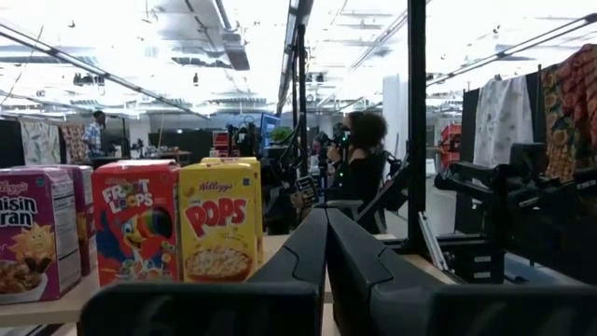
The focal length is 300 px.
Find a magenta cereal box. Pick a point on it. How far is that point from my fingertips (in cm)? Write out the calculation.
Where the fingertips would meet: at (328, 223), depth ~ 11.0 cm
Magenta cereal box: at (40, 257), depth ~ 26.7 cm
Ahead = object depth - fingertip depth = 26.7 - 11.0 = 15.7 cm
Right of the fingertips ~ -24.2 cm
Down from the fingertips ~ 5.8 cm
Distance = sqrt(ahead**2 + right**2 + down**2) = sqrt(15.7**2 + (-24.2)**2 + 5.8**2) = 29.4 cm
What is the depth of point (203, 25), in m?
3.913
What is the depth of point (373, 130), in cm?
199.6
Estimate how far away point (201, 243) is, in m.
0.295
